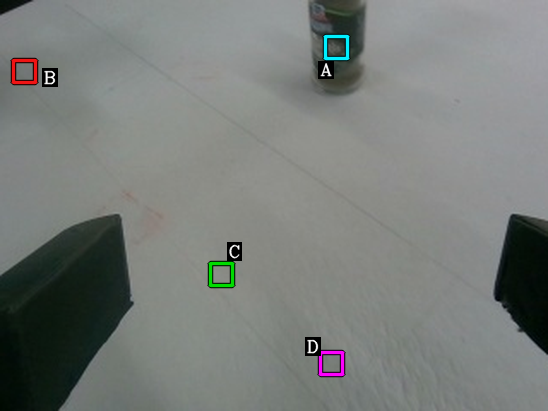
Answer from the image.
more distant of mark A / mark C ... Mark A
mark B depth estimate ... 36 cm
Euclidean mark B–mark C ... 31 cm
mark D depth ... 18 cm
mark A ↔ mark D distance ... 20 cm
